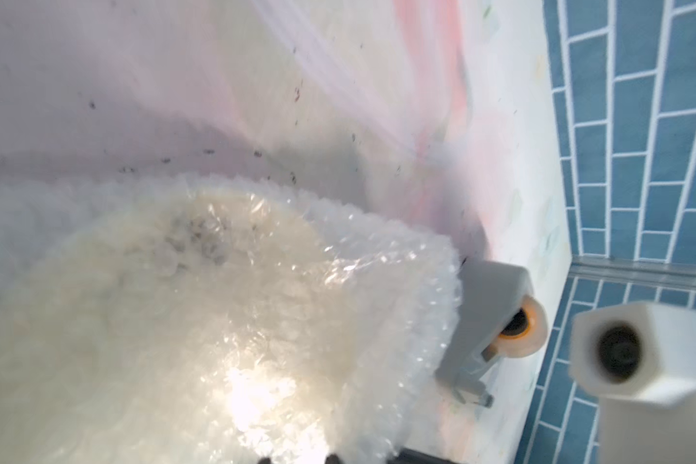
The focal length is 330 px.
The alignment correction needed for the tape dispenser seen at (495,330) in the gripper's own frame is 15.1 cm right and 7.2 cm down.
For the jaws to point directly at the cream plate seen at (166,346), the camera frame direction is up.
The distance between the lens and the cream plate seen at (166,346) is 11.7 cm.
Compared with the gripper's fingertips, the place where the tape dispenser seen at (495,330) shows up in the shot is higher.
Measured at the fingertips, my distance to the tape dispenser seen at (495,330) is 22.1 cm.
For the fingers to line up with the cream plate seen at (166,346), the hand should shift 4.9 cm left.
